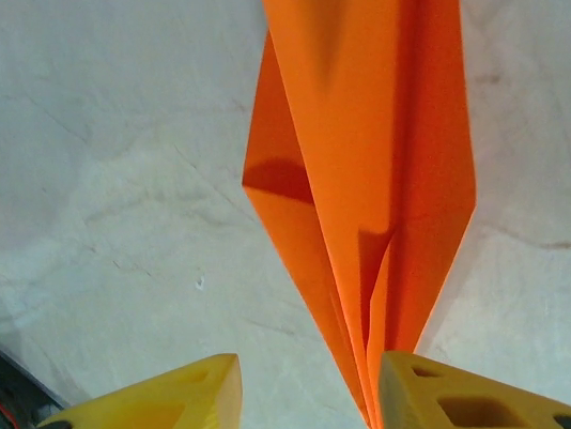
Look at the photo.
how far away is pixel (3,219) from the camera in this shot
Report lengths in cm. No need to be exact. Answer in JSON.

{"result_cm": 32}

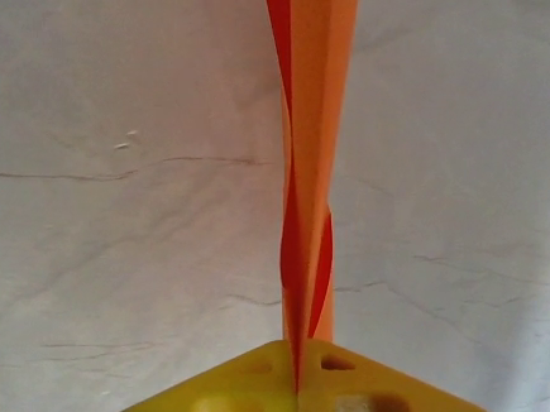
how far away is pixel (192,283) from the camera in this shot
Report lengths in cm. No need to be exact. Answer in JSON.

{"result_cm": 15}

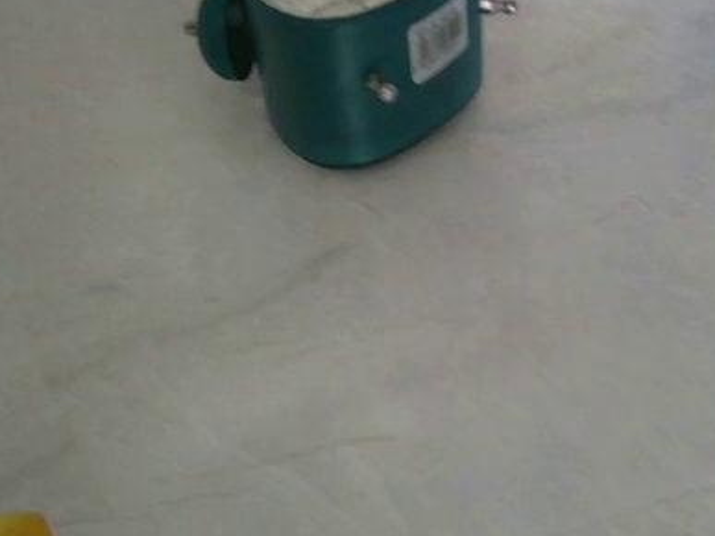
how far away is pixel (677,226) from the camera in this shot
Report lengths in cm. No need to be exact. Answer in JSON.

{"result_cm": 23}

